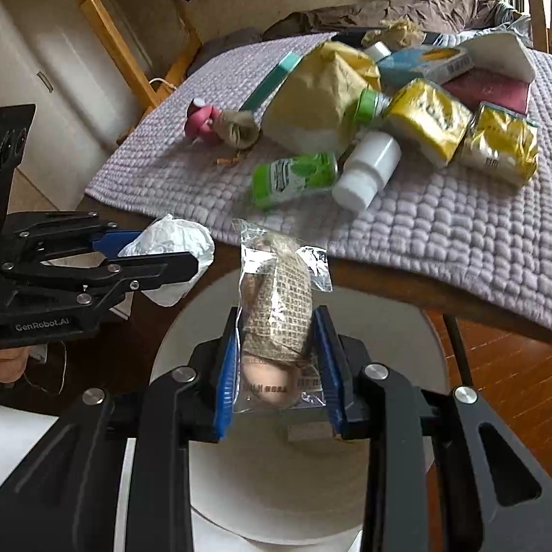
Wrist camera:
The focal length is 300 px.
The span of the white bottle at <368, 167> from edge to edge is 3cm.
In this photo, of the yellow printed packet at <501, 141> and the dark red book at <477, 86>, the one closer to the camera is the yellow printed packet.
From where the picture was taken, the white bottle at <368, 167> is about 18cm away.
